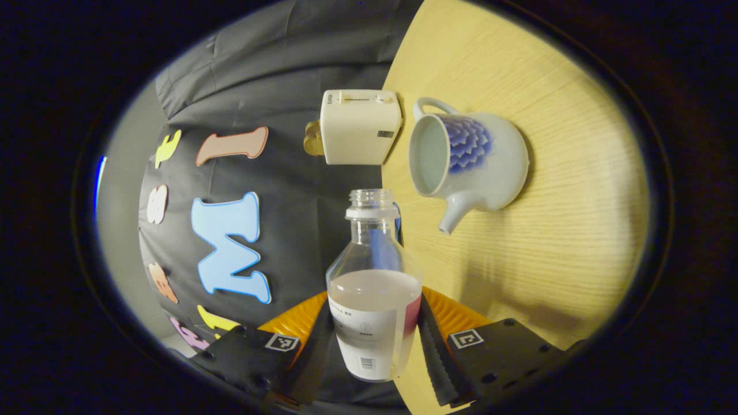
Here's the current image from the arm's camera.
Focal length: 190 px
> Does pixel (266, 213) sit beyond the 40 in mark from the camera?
nope
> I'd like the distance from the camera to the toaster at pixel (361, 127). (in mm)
310
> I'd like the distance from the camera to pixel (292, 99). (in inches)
17.7
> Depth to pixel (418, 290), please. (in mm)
99
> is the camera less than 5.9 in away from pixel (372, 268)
yep
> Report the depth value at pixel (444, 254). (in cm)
22.0
